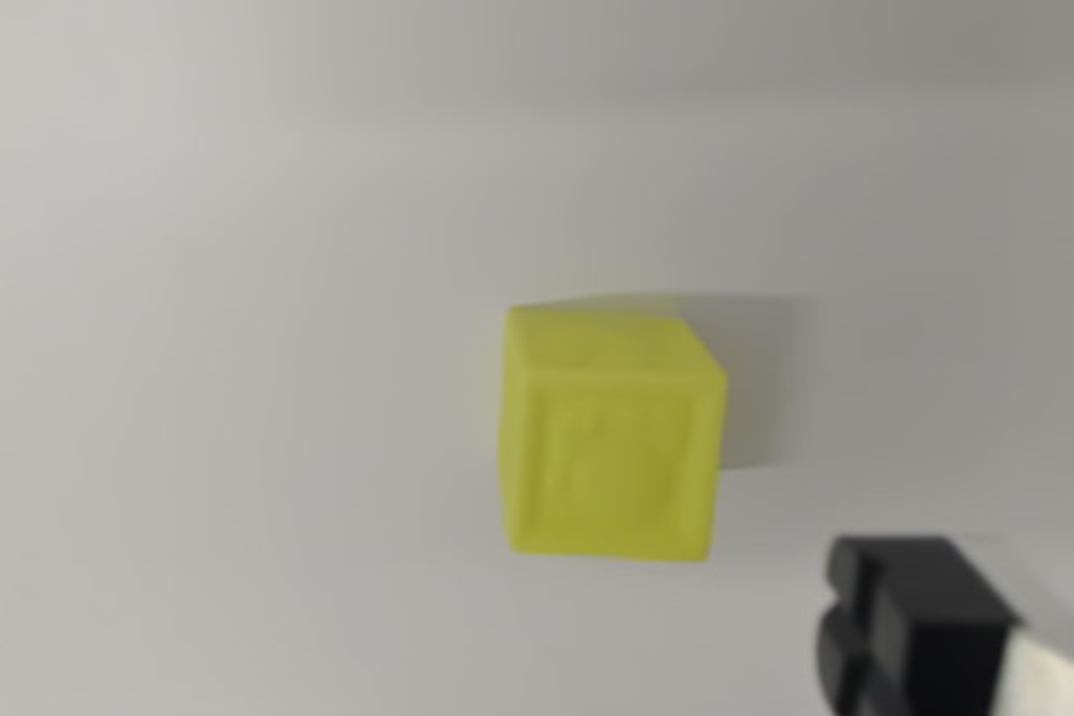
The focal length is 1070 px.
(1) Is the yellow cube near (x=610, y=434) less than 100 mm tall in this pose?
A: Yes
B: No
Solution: A
